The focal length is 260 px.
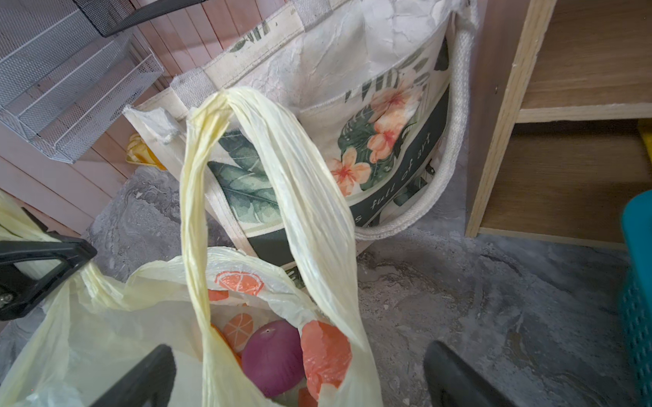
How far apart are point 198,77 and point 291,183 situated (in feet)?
0.718

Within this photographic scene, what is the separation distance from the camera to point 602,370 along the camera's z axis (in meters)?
0.247

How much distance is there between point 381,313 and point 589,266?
21.1cm

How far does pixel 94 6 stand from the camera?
0.497 metres

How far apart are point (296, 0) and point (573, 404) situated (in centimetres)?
43.1

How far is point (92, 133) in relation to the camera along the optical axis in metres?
0.535

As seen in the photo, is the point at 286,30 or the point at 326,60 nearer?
the point at 286,30

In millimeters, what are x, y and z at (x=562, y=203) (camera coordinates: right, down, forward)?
(255, 0, 315)

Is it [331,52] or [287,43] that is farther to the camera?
[331,52]

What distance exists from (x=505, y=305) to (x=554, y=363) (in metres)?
0.053

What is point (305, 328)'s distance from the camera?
0.617 ft

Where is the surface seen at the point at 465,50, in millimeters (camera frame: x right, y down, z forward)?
(96, -100, 195)

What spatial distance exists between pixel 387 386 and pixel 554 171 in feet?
0.993

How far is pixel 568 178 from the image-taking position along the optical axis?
330mm

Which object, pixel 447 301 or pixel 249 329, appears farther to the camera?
pixel 249 329

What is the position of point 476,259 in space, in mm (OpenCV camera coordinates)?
(173, 62, 321)

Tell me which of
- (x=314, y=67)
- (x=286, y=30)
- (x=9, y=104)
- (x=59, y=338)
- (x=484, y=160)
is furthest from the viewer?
(x=9, y=104)

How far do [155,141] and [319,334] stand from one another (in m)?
0.224

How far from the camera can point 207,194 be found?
0.655 feet

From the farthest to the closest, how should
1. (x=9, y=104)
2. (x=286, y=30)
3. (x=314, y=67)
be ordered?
1. (x=9, y=104)
2. (x=314, y=67)
3. (x=286, y=30)

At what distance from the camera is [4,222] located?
0.452ft

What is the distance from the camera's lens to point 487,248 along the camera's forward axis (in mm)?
325

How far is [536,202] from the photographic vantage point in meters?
0.323
